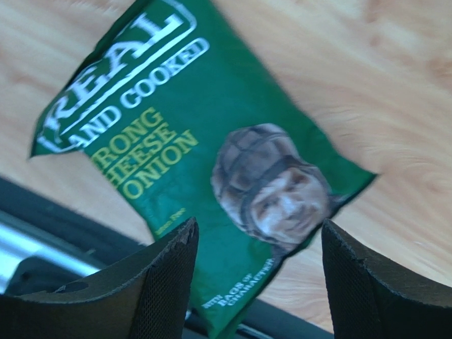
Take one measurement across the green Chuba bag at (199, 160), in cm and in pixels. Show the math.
Actual span ~ 21.2 cm
Edge pixels: (94, 50), (289, 254)
Span in pixels = sqrt((289 - 94)**2 + (254 - 50)**2) = 282 px
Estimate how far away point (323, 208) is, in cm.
25.2
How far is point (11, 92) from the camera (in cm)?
26.5
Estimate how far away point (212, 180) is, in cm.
21.7
